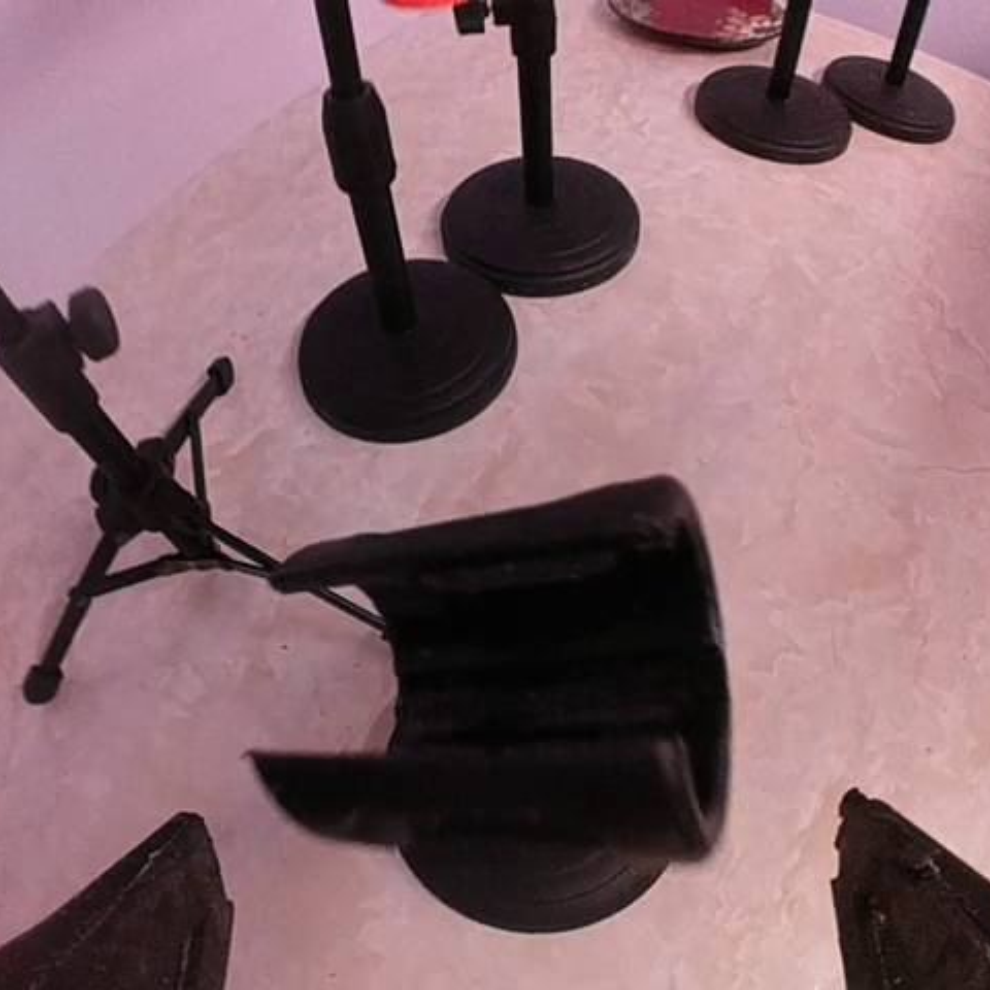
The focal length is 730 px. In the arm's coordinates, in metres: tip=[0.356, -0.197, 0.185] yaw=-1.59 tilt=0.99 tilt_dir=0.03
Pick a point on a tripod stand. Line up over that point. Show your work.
Tripod stand: pixel (38, 345)
Going straight down, the gripper lands at: (529, 856)
Error right in the picture ≈ -0.135 m
Error up in the picture ≈ 0.121 m
Picture right, in the arm's axes = (cos(yaw), sin(yaw)) = (cos(-1.59), sin(-1.59)) = (-0.019, -1.000)
Picture up, in the arm's axes = (-sin(yaw), cos(yaw)) = (1.000, -0.019)
Move = error right · picture right + error up · picture up = -0.135 · (-0.019, -1.000) + 0.121 · (1.000, -0.019) = (0.124, 0.133) m
Goal = tip + move = (0.356, -0.197) + (0.124, 0.133) = (0.480, -0.064) m
Length of the move = √(0.124² + 0.133²) = 0.182 m
Lined up already (within 0.02 m)? 0.182 ≥ 0.02, so no
